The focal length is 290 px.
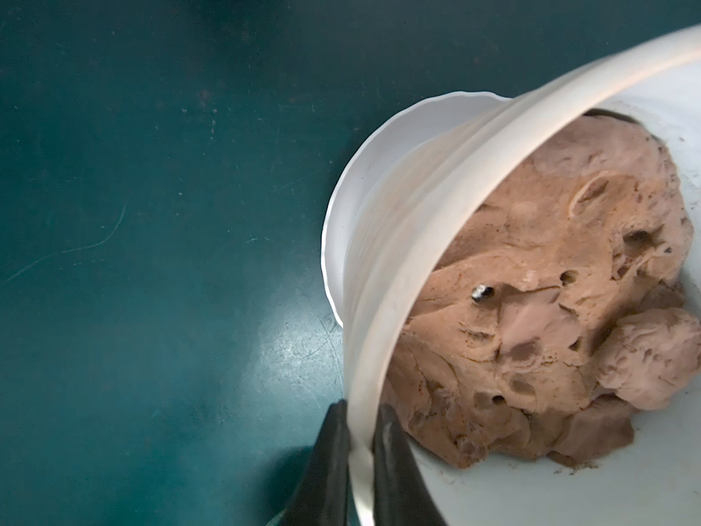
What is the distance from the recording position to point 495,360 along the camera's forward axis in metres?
0.132

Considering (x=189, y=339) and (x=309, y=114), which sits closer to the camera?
(x=309, y=114)

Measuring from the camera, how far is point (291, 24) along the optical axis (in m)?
0.201

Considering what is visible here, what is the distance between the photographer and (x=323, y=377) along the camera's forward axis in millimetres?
267

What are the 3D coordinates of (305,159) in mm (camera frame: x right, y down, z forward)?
(-33, -73, 223)

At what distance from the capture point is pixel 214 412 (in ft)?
0.889

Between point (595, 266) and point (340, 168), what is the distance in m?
0.169

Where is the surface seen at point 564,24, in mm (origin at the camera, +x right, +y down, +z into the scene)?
(158, -165, 206)

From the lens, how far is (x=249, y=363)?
26.1 centimetres

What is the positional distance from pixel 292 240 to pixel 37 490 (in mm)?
318

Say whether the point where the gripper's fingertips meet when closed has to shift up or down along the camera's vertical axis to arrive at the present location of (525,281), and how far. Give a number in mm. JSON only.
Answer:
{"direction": "up", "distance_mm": 41}

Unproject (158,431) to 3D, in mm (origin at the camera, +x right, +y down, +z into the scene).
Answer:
(-170, 140, 273)

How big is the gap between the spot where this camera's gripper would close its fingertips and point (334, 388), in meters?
0.184

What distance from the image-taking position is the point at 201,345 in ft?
0.836

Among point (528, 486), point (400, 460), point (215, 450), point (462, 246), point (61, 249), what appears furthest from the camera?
point (215, 450)

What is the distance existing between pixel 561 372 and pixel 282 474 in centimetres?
26.7

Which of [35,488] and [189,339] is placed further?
[35,488]

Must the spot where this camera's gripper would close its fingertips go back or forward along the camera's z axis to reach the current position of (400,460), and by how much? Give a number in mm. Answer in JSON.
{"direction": "back", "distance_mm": 30}

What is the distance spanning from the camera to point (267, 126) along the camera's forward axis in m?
0.216

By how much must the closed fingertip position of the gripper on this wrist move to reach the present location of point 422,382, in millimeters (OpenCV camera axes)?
(28, 3, 38)

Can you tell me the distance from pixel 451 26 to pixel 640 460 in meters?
0.269

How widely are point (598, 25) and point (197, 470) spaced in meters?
0.483

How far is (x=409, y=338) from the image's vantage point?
131mm

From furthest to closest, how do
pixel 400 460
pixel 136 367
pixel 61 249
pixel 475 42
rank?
pixel 136 367, pixel 61 249, pixel 475 42, pixel 400 460

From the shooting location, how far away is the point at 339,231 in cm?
22.5

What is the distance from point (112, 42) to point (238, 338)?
214mm

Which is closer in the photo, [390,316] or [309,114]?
[390,316]
